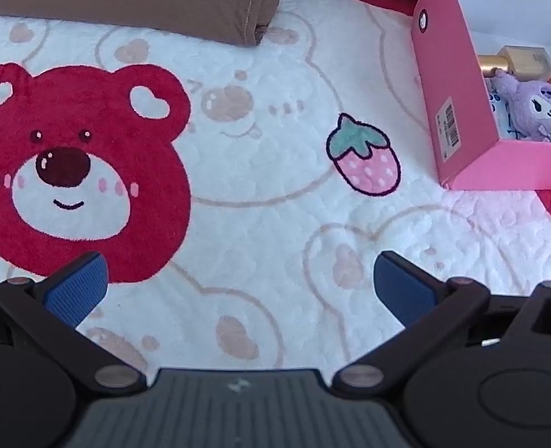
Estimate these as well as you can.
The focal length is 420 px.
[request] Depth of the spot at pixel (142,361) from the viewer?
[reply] 302 millimeters
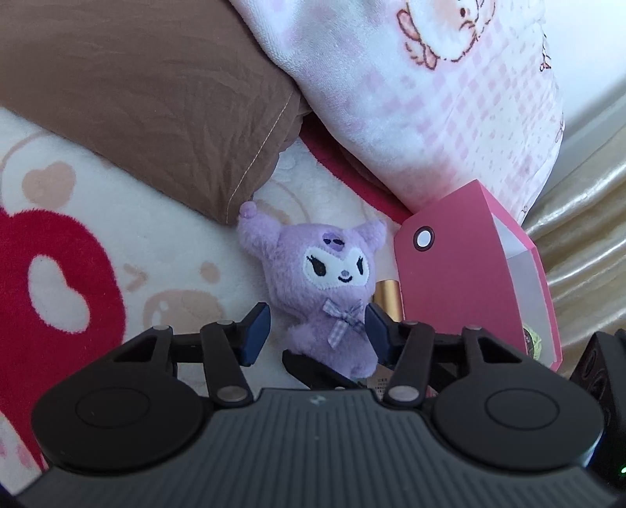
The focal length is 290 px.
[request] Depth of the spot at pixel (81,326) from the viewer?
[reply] 102 millimeters
